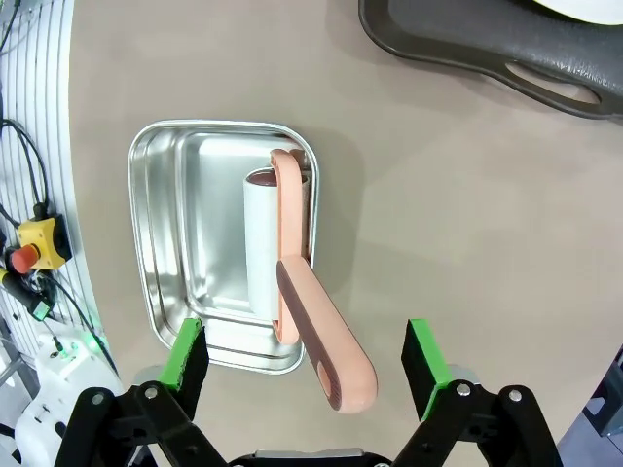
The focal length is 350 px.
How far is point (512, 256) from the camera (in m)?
0.256
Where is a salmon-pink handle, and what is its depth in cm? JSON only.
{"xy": [317, 331], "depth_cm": 14.7}
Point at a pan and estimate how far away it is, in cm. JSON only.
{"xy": [165, 243], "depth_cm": 26.7}
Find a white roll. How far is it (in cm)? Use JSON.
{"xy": [261, 243], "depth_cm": 22.9}
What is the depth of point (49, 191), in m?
0.464
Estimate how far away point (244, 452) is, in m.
0.404
